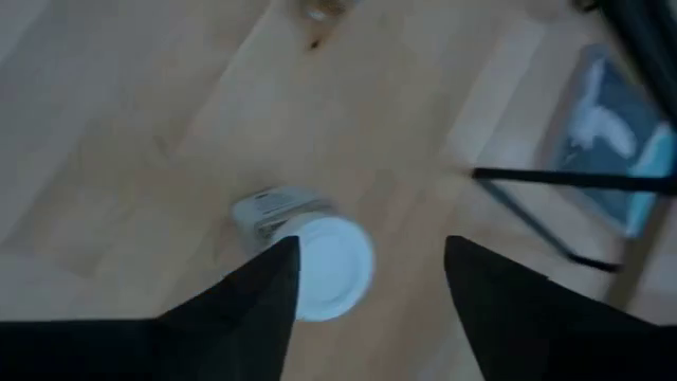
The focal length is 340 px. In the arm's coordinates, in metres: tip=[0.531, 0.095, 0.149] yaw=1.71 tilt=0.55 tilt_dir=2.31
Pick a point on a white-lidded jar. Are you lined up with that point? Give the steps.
White-lidded jar: pixel (316, 264)
Where the gripper would land: (332, 233)
Gap right in the image ≈ -0.007 m
Gap up in the image ≈ -0.012 m
Image right, in the arm's axes = (cos(yaw), sin(yaw)) = (cos(1.71), sin(1.71)) = (-0.139, 0.990)
Image up, in the arm's axes = (-sin(yaw), cos(yaw)) = (-0.990, -0.139)
Move = gap right × image right + gap up × image up = -0.007 × (-0.139, 0.990) + (-0.012) × (-0.990, -0.139) = (0.013, -0.005) m
Target = tip + move = (0.531, 0.095) + (0.013, -0.005) = (0.544, 0.090) m
Length of the move = √(0.013² + (-0.005)²) = 0.014 m
Lined up (within 0.02 m)? 0.014 < 0.02, so yes
